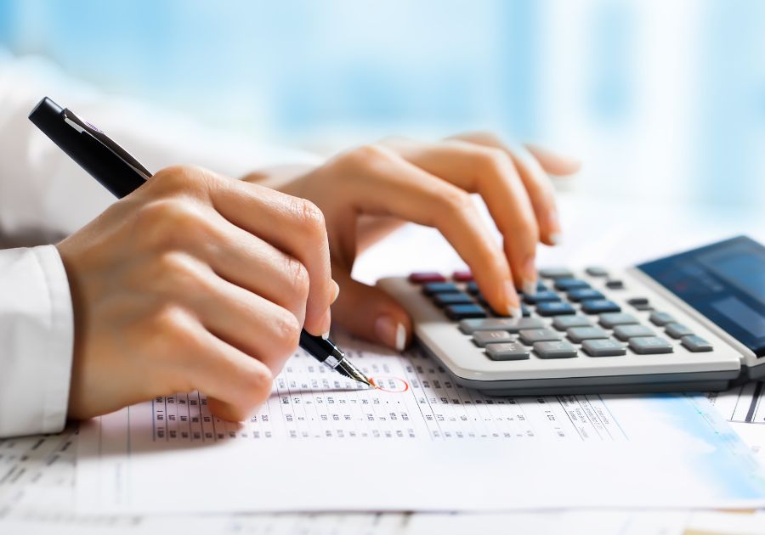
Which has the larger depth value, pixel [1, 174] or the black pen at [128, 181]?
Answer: pixel [1, 174]
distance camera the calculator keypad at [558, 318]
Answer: approx. 0.467 m
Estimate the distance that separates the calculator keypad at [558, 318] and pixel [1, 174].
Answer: approx. 0.260 m
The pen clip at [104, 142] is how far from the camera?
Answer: approx. 0.422 m
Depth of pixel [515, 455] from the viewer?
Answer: approx. 0.385 m
